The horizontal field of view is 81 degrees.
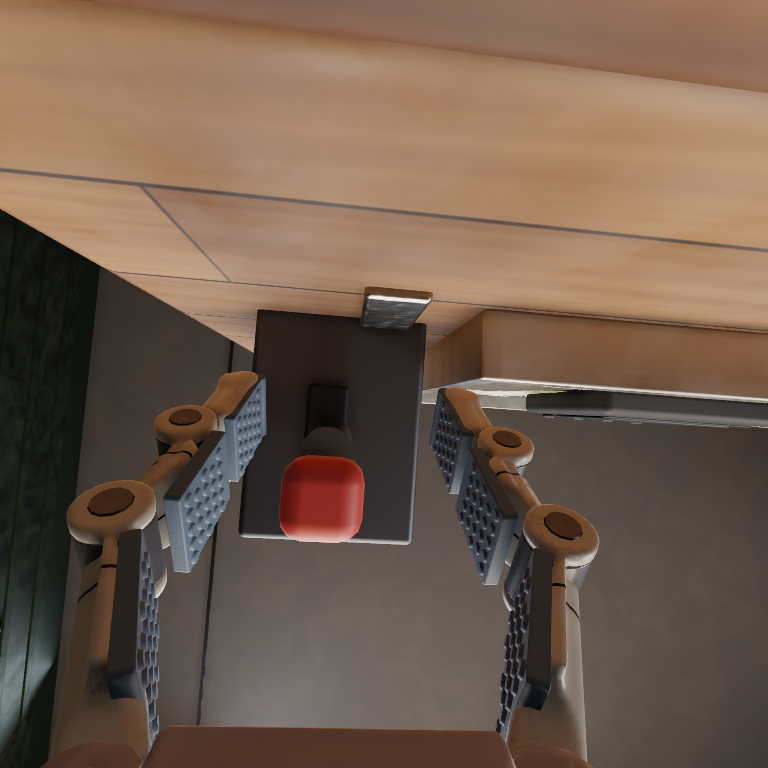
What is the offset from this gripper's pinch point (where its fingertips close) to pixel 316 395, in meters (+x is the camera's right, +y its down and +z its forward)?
(-0.028, -0.009, 0.115)

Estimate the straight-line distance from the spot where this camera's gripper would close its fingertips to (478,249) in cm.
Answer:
7.0

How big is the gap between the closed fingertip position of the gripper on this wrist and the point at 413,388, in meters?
0.127

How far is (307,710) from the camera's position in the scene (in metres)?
1.522

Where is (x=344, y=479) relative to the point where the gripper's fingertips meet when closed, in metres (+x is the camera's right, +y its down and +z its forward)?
(-0.002, 0.016, 0.007)

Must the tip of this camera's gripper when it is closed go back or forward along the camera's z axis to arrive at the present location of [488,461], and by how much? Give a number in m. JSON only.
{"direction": "back", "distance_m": 0.025}

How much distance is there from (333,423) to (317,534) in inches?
2.64

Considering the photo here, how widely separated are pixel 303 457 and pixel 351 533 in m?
0.030

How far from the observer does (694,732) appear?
162.9 cm

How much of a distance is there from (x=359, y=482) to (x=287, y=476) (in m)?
0.024

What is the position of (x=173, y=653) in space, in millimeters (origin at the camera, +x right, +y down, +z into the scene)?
(-702, 899, 1495)

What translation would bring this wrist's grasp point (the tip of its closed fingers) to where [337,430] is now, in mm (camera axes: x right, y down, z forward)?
(-7, 2, 29)

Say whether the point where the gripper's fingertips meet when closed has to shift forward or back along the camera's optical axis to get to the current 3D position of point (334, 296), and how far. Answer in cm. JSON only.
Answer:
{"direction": "forward", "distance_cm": 7.6}

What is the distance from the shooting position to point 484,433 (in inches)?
4.87

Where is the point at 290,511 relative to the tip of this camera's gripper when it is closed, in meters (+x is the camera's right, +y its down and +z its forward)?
(-0.019, 0.026, 0.005)

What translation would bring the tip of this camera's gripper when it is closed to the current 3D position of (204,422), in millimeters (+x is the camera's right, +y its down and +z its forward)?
(-35, -5, -25)

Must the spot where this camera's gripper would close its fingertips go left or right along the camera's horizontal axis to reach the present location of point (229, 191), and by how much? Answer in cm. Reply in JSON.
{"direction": "left", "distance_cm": 2.8}

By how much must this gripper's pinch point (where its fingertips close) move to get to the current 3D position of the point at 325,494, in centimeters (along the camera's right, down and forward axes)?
(-0.8, 2.0, 0.5)

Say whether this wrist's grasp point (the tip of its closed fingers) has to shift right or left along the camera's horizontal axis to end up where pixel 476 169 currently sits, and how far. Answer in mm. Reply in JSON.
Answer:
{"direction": "right", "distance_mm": 30}

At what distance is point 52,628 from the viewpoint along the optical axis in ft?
4.666
